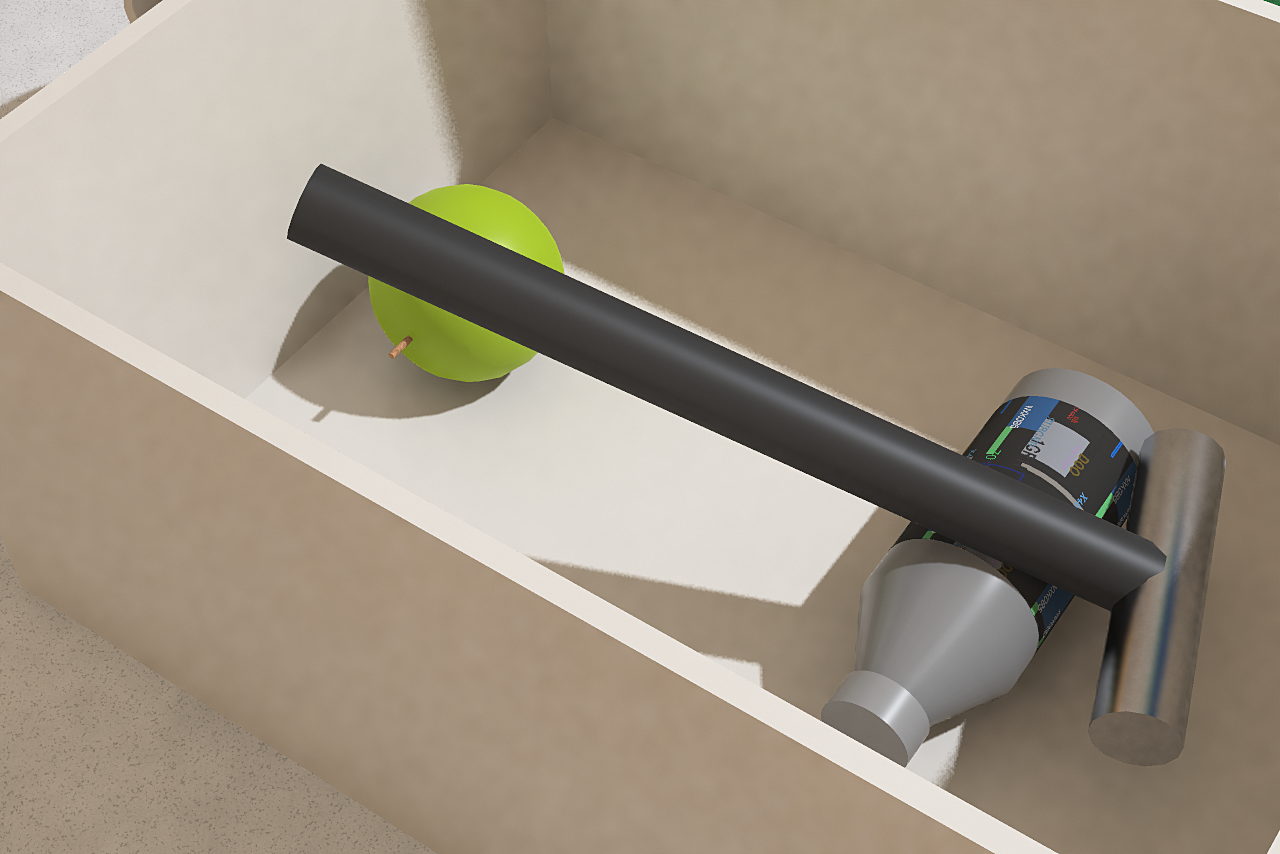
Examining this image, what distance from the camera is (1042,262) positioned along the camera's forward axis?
716 mm

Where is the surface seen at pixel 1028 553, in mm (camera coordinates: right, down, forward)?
(116, 38, 595)

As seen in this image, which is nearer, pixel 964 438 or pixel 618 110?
pixel 964 438

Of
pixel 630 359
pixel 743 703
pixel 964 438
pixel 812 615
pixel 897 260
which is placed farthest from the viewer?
pixel 897 260

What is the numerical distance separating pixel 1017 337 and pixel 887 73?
0.113 meters

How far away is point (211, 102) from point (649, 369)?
0.564ft

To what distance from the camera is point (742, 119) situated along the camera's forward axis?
0.760 m

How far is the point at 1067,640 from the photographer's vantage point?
652mm

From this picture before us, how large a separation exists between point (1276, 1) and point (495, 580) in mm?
502

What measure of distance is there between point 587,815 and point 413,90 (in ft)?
1.030

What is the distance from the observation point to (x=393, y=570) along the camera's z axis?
497 millimetres

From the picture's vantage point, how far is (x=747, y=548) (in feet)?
2.226

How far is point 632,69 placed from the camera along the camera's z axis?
2.554 ft

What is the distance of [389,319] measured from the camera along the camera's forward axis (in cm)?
69.8

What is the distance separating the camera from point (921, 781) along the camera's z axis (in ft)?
1.400

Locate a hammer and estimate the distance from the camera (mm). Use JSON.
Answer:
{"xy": [839, 447], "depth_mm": 590}

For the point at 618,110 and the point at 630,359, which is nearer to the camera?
the point at 630,359

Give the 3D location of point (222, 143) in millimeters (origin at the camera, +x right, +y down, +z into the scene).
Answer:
(-136, -92, 651)
